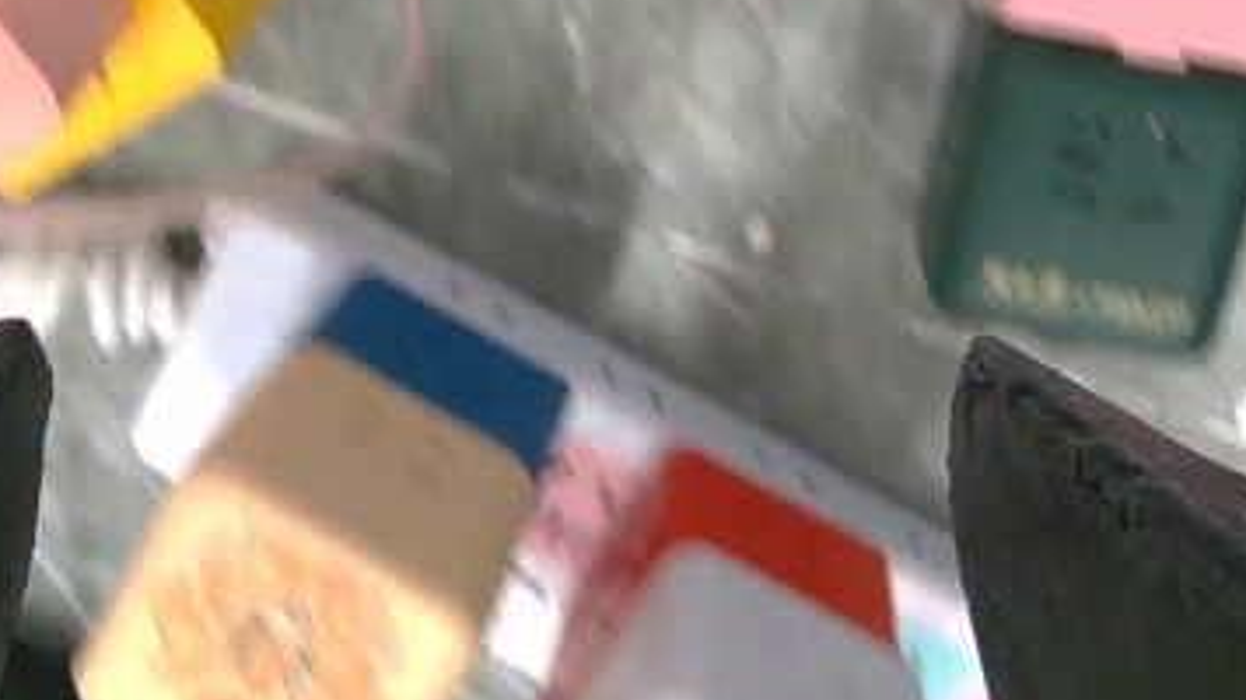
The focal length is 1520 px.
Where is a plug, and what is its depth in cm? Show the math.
Location: (281, 649)
Endpoints: (186, 474), (480, 637)
Size in pixels = √((480 − 186)² + (637 − 474)²) = 336 px
Real size ≈ 5.3 cm
Distance from the camera = focal length × real size ÷ size in pixels = 1520 × 5.3 ÷ 336 = 24.0 cm
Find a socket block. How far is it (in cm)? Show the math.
Location: (1093, 176)
Endpoints: (936, 155), (1245, 231)
Size in pixels = √((1245 − 936)² + (231 − 155)²) = 318 px
Real size ≈ 5.9 cm
Distance from the camera = focal length × real size ÷ size in pixels = 1520 × 5.9 ÷ 318 = 28.2 cm
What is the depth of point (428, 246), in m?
0.380
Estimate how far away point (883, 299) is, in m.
0.364
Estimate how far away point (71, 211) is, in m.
0.385
